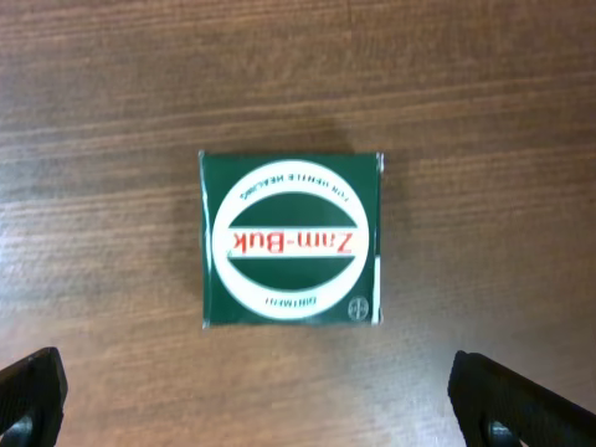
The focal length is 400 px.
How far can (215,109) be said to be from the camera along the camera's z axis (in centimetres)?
16.1

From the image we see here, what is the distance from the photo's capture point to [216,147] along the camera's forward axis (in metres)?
0.162

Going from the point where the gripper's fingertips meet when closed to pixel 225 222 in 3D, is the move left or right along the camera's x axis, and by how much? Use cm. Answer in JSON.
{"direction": "left", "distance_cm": 1.8}

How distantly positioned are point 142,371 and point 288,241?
8.7 centimetres

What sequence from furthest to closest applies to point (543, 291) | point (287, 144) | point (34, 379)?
1. point (543, 291)
2. point (287, 144)
3. point (34, 379)

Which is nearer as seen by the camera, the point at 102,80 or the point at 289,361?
the point at 102,80

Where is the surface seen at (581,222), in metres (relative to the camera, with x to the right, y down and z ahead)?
(0.127, 0.000, 0.190)

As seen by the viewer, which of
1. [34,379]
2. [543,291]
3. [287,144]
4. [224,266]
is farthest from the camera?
[543,291]

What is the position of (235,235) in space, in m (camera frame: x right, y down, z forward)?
(-0.022, 0.004, 0.141)

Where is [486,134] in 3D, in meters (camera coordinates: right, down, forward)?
(0.081, -0.038, 0.179)

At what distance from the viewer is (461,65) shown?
0.175m

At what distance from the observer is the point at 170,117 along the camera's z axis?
158mm

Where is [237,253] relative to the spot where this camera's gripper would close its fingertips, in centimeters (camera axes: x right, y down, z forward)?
(-1.4, -2.4, 4.7)

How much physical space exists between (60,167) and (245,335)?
102 mm

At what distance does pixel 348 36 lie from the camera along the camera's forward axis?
0.166m

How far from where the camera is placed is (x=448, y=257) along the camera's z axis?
0.182 m

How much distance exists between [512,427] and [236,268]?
0.092 meters

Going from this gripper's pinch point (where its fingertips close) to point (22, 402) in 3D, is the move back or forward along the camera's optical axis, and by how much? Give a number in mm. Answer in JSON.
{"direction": "back", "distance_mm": 21}

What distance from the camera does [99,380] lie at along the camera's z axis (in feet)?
0.534

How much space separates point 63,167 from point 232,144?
6.8 cm

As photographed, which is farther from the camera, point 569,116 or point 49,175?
point 569,116

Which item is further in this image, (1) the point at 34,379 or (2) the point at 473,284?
(2) the point at 473,284

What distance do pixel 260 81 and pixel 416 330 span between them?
0.415 feet

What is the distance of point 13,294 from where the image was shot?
155mm

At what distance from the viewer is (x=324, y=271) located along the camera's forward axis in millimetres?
147

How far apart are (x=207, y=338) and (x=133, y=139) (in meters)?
0.088

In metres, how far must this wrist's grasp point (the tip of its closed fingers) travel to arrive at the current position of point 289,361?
0.084
